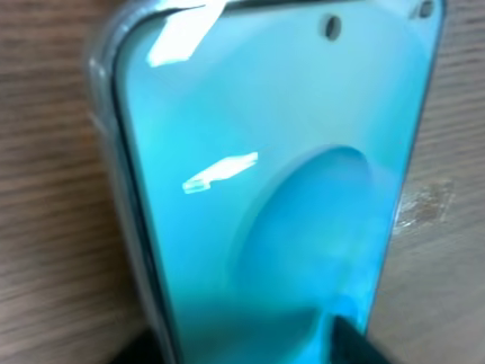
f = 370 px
### In the end effector frame, what up/down move lines me up with the phone at pixel (259,95)?
That's 6.1 cm up, gripper frame.

### Lateral offset, tool tip to the phone at pixel (259,95)?
Probably 0.1 cm right.

